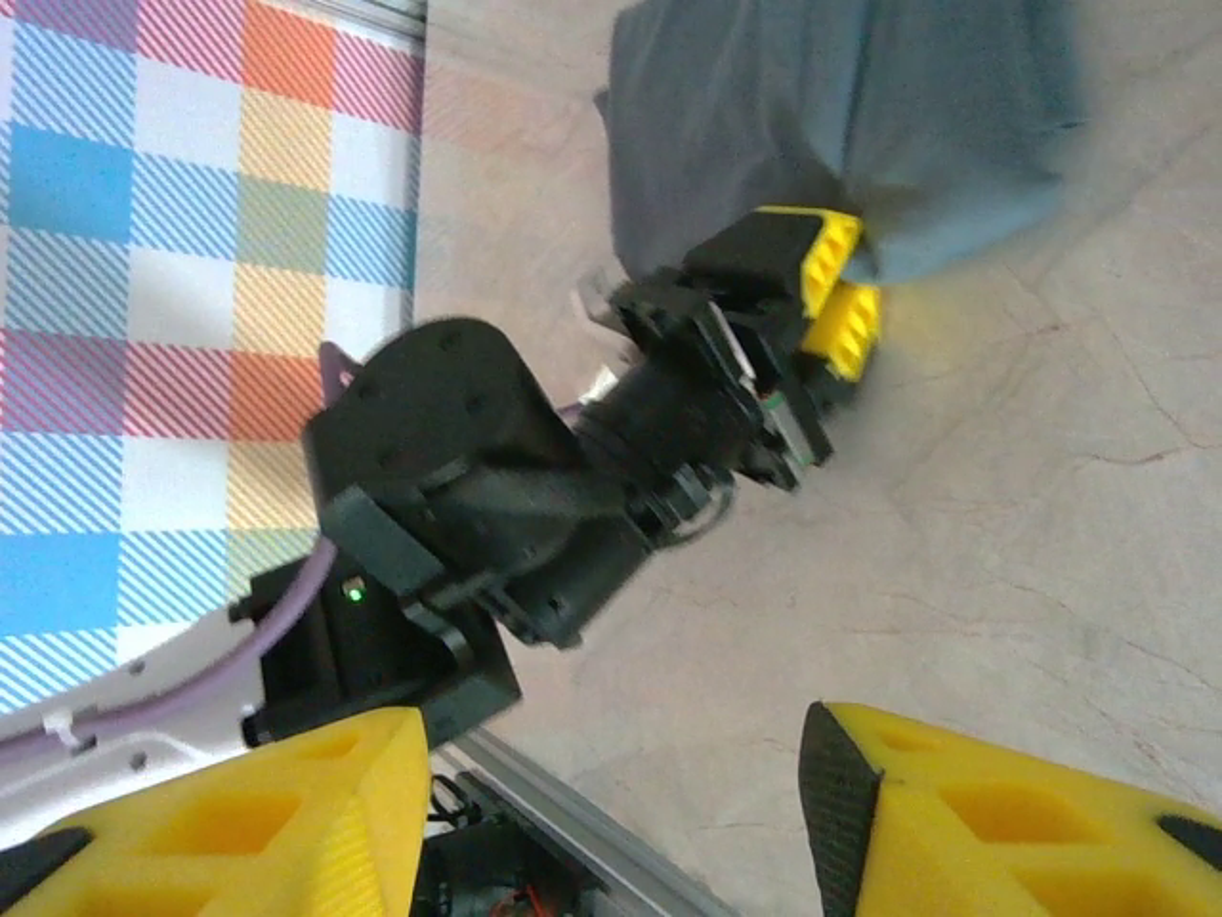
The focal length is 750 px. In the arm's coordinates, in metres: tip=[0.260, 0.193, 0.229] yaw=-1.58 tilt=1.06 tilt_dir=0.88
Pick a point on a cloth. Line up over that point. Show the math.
Cloth: pixel (923, 119)
Where the gripper would land: (1214, 628)
Gap right in the image ≈ -0.062 m
Gap up in the image ≈ 0.181 m
Image right, in the arm's axes = (cos(yaw), sin(yaw)) = (cos(-1.58), sin(-1.58)) = (-0.009, -1.000)
Image up, in the arm's axes = (-sin(yaw), cos(yaw)) = (1.000, -0.009)
Move = gap right * image right + gap up * image up = -0.062 * (-0.009, -1.000) + 0.181 * (1.000, -0.009) = (0.182, 0.060) m
New position = tip + move = (0.260, 0.193) + (0.182, 0.060) = (0.442, 0.253) m
Length of the move = sqrt(0.182^2 + 0.060^2) = 0.192 m
Lined up already (within 0.02 m)? 0.192 >= 0.02, so no
